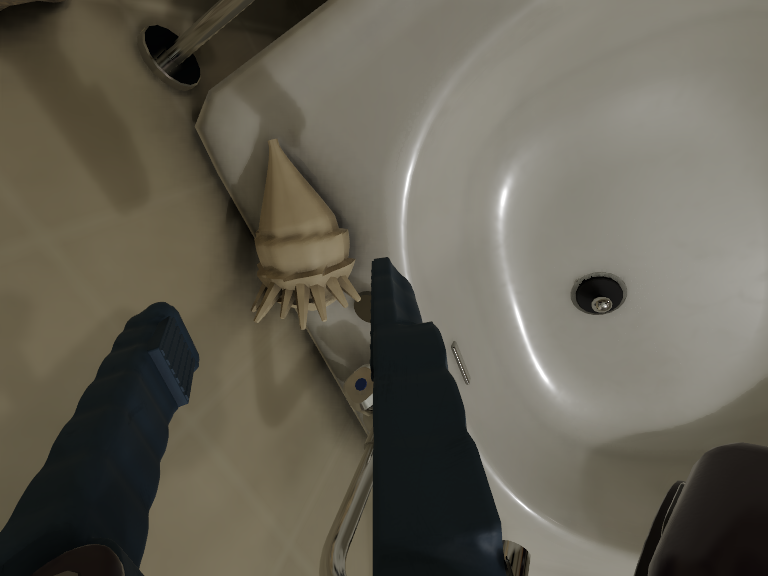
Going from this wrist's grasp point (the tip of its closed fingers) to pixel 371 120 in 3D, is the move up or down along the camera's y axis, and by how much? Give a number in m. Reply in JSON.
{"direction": "up", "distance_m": 0.124}

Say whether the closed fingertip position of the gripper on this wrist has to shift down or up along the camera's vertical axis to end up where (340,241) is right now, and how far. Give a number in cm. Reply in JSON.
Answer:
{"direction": "up", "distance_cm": 3.7}

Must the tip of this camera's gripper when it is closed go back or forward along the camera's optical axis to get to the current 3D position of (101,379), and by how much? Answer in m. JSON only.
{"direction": "back", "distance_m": 0.067}

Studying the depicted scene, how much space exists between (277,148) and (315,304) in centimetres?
12.2

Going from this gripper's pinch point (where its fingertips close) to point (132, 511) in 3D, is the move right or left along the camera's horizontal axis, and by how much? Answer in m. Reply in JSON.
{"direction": "left", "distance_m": 0.066}

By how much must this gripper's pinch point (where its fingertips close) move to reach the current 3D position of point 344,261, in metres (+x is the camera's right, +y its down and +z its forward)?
(-0.027, -0.022, 0.089)

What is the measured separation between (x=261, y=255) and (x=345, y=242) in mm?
67

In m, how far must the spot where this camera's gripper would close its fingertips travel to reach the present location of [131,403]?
0.116

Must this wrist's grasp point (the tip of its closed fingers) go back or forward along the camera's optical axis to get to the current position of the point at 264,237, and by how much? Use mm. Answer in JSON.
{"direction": "forward", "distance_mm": 83}

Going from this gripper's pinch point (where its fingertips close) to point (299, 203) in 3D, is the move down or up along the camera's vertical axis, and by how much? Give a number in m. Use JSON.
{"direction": "up", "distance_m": 0.064}

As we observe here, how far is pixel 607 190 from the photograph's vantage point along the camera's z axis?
350 mm

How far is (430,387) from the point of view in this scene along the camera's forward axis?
0.294 ft

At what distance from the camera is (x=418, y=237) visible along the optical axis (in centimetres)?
31.7

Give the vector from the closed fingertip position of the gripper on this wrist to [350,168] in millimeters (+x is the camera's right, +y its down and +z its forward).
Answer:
(-22, -96, 89)

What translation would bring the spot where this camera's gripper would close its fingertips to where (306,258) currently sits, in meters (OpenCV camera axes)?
(-0.054, -0.023, 0.072)

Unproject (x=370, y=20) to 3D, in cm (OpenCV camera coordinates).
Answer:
(-0.9, -17.0, 22.5)

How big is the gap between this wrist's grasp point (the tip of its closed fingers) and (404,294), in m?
0.036

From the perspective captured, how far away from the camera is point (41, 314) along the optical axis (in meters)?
0.202

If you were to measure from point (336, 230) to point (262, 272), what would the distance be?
0.068 metres

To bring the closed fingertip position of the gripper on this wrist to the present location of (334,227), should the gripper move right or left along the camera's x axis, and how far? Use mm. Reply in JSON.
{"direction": "left", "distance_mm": 36}
